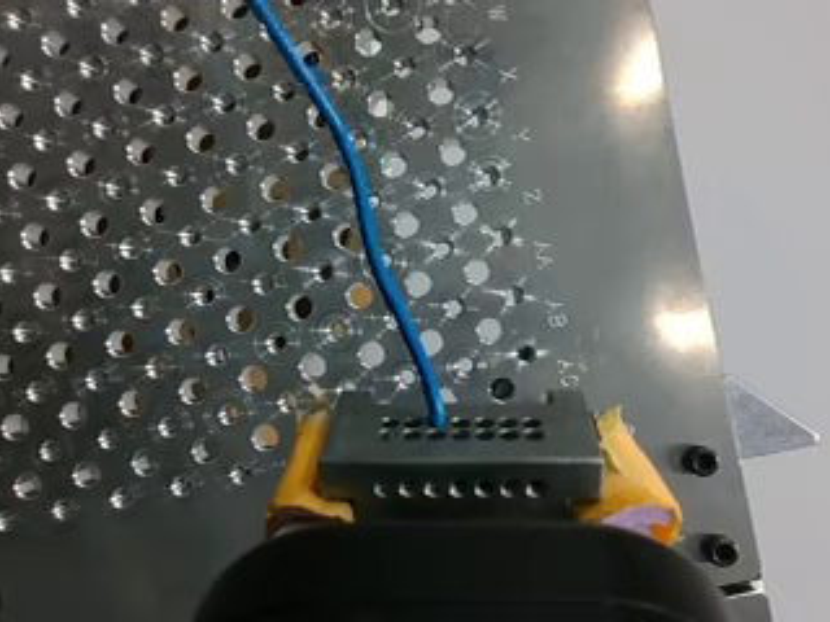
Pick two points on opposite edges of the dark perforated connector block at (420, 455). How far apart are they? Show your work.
Real size ≈ 3.9 cm
Opposite edges: (322, 457), (600, 454)
Size in pixels = √((600 − 322)² + (457 − 454)²) = 278 px
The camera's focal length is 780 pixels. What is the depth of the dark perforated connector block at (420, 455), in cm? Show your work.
Depth = focal length × real size / size in pixels = 780 × 3.9 / 278 = 10.9 cm
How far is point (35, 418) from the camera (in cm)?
25.8
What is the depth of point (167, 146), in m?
0.26
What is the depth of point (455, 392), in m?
0.26
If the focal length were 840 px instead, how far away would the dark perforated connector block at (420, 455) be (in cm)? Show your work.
Depth = focal length × real size / size in pixels = 840 × 3.9 / 278 = 11.8 cm
